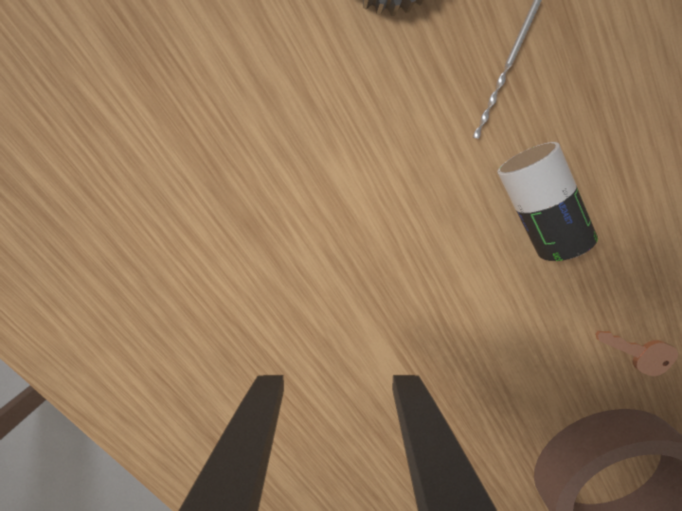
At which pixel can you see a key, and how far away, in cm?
(644, 355), 19.7 cm

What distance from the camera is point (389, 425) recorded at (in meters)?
0.214

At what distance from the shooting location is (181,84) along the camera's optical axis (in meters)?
0.150

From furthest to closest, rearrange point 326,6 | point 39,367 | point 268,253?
point 39,367
point 268,253
point 326,6

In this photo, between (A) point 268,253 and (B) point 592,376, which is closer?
(A) point 268,253

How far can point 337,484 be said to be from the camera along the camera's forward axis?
0.230m

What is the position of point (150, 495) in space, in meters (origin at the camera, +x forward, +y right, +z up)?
(1.467, -0.849, -1.068)

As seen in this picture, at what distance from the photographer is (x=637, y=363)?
0.199 metres

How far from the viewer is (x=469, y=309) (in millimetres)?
189

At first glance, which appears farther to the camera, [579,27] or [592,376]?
[592,376]

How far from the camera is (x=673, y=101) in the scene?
0.510 ft

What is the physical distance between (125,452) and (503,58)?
1.034 feet

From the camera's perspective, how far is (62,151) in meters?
0.158

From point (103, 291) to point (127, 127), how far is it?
0.090 m

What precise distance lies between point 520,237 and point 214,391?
0.199m

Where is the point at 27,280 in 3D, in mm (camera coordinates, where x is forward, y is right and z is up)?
(178, -169, -14)

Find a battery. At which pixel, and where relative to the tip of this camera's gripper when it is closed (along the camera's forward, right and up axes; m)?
[548, 202], offset (0.048, 0.092, 0.060)

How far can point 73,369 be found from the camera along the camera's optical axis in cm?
19.7

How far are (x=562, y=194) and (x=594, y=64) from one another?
0.064 metres
